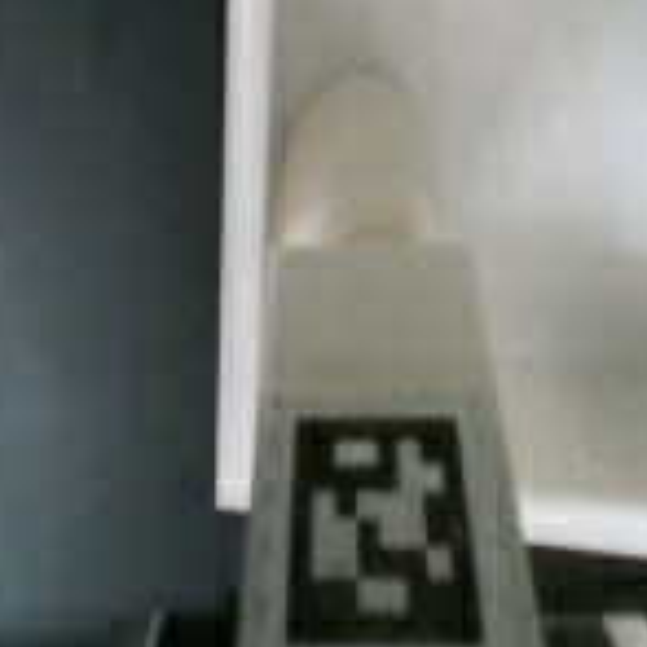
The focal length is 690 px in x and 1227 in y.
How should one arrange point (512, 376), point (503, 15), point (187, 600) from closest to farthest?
point (503, 15), point (512, 376), point (187, 600)

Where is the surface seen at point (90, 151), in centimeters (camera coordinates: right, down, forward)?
(-4.6, -1.9, 13.8)

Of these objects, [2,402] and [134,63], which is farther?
[2,402]

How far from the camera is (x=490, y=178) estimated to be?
0.455 feet

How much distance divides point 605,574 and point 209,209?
112mm

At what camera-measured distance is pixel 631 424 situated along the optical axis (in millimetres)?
152

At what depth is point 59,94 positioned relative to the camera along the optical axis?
134 mm

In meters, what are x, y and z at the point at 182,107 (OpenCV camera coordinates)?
(-0.028, -0.024, 0.136)

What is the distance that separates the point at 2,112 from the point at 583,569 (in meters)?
0.146

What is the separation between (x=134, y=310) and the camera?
0.491 feet

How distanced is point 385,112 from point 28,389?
0.287 feet

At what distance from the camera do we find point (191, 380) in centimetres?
15.6

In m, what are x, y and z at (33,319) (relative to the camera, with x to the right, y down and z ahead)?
(-0.062, -0.001, 0.150)

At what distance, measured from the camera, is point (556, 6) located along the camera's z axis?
128 mm

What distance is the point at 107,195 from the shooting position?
14.1 centimetres

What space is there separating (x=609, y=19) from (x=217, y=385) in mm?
91

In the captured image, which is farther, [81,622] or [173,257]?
[81,622]

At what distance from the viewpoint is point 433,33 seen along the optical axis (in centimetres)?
12.9

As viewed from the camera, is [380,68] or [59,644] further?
[59,644]

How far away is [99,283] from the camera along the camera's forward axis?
14.8 cm

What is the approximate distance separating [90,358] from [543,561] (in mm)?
112

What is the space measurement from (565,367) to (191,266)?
0.082 metres

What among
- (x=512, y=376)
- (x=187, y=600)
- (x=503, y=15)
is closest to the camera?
(x=503, y=15)
